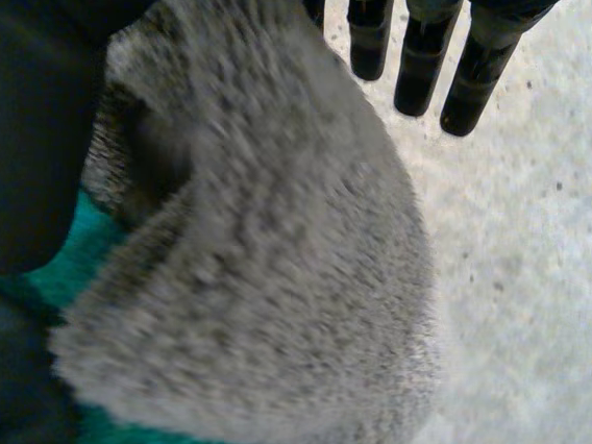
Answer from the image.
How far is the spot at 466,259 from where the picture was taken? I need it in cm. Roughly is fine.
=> Depth: 51 centimeters.
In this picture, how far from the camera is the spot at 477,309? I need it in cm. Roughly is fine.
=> 51 centimeters, roughly.
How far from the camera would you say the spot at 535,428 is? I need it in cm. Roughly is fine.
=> 49 centimeters, roughly.
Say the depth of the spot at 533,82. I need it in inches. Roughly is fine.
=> It's 20 inches away.
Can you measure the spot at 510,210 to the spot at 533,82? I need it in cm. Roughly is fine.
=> I get 16 centimeters.
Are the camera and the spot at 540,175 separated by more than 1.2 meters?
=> No
